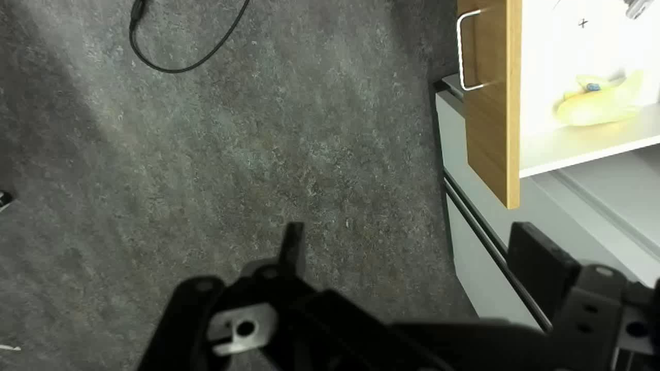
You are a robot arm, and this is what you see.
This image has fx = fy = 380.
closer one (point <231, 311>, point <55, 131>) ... Point <231, 311>
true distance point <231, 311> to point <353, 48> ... 1.30 m
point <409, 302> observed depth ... 2.01 m
